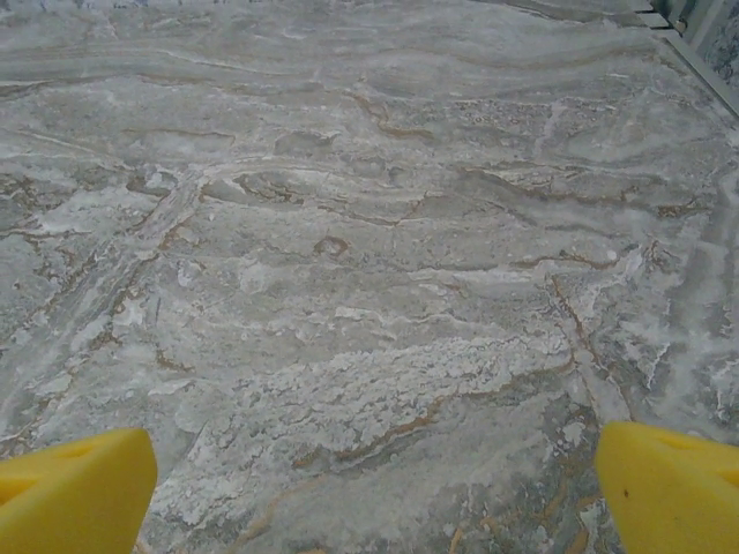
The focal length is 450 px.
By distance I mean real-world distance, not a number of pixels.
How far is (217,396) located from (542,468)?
0.11 metres

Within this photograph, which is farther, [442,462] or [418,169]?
[418,169]

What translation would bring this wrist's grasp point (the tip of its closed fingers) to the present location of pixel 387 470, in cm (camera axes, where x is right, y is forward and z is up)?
(0.4, 5.3, -2.7)

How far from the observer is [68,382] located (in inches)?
6.52

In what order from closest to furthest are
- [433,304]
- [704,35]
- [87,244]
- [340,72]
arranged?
[433,304]
[87,244]
[340,72]
[704,35]

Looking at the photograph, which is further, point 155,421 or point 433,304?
point 433,304

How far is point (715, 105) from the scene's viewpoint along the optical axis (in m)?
0.27

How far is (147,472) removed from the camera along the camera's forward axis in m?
0.09

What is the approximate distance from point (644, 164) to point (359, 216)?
15.4cm

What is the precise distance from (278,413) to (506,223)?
132mm

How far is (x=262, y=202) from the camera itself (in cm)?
22.1

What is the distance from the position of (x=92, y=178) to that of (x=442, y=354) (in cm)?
20.1

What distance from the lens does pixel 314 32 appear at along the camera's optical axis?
1.074ft

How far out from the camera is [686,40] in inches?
14.79

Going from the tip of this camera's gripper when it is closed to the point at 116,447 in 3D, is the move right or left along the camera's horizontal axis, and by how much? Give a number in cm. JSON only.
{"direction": "left", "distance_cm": 4.8}

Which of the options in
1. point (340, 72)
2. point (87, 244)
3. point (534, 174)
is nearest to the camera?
point (87, 244)

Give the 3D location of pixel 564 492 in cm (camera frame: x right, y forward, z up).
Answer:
(6.1, 14.1, -6.8)

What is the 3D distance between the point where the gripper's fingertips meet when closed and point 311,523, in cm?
6.2

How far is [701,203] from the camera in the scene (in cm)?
21.7

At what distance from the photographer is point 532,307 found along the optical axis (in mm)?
183

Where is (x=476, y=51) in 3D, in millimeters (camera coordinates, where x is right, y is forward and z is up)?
(72, 308, 156)

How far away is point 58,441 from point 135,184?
0.430 feet

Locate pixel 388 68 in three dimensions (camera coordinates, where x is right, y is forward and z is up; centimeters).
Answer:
(1.1, 29.5, 13.7)

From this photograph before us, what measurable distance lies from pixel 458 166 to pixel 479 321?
9.4 centimetres

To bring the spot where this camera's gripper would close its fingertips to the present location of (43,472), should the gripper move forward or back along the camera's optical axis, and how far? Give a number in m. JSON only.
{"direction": "back", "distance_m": 0.021}

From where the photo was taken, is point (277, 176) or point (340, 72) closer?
point (277, 176)

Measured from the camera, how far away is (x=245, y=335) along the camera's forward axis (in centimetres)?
17.7
